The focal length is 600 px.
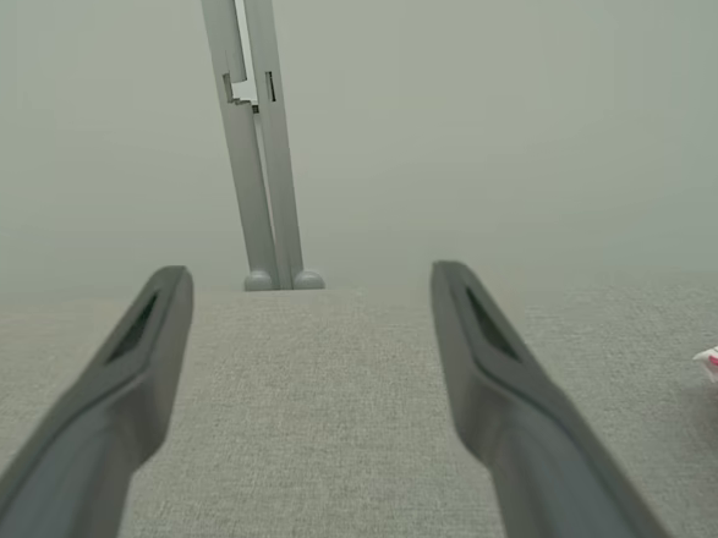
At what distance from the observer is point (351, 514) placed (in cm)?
27.9

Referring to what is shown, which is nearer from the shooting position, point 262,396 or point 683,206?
point 262,396

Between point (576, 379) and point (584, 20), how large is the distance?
0.452 meters

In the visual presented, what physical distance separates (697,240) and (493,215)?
0.784ft

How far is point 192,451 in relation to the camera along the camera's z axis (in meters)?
0.315

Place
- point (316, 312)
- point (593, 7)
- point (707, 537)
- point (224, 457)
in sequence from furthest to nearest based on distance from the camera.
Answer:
point (593, 7)
point (316, 312)
point (224, 457)
point (707, 537)

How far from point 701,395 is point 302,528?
0.222 m

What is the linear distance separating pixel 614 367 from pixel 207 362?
9.67 inches

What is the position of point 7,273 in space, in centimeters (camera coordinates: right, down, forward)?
(-50.9, 0.8, 82.6)

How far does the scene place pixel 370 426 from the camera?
0.328 m

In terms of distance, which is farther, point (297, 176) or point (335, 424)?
point (297, 176)

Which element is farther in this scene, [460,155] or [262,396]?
[460,155]

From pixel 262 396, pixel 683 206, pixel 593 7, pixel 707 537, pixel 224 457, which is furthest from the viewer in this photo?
pixel 683 206

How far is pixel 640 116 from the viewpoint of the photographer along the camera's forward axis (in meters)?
0.694

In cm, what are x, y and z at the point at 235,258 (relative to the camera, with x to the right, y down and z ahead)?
(-16.5, -1.4, 79.9)

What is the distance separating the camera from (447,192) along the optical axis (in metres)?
0.742

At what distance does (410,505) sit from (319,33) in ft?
1.760

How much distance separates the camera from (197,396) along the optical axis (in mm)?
357

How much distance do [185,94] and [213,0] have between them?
0.115m

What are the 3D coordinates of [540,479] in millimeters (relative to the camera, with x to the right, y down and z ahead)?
(20, 24, 73)

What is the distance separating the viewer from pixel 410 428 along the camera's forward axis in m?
0.325

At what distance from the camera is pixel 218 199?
2.504ft

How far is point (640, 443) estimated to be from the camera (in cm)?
31.2
